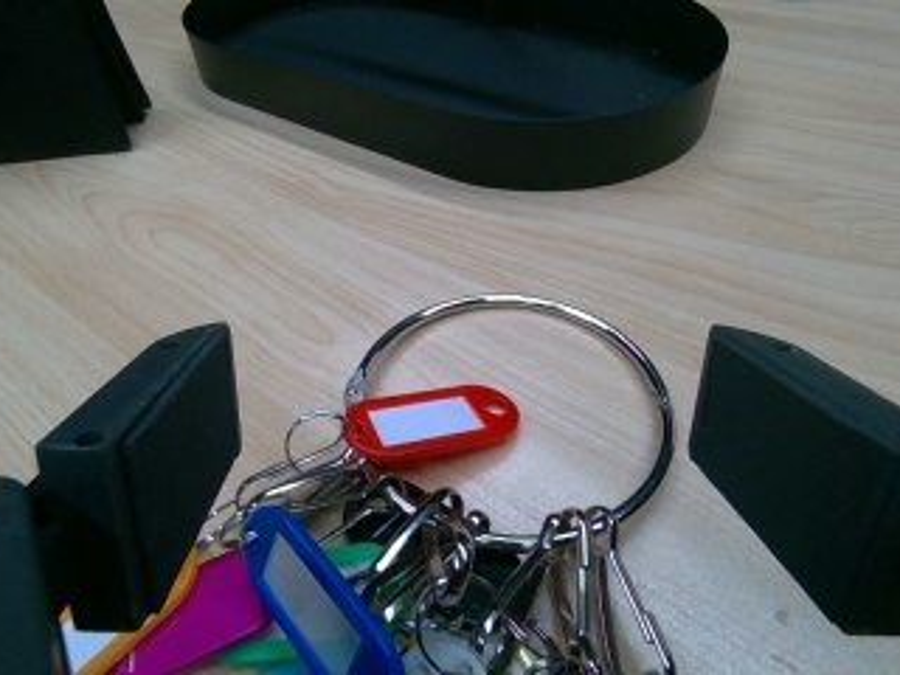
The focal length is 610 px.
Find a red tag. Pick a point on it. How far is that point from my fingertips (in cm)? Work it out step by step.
Where the fingertips would meet: pixel (463, 384), depth: about 11.2 cm
Red tag: pixel (409, 428), depth: about 15.2 cm
Ahead = object depth - fingertip depth = 15.2 - 11.2 = 4.0 cm
Right of the fingertips: about -1.0 cm
Down from the fingertips: about 1.4 cm
Straight-line distance = sqrt(ahead^2 + right^2 + down^2) = sqrt(4.0^2 + (-1.0)^2 + 1.4^2) = 4.4 cm
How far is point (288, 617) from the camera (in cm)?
11.5
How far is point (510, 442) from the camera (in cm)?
16.0
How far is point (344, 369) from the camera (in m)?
0.182
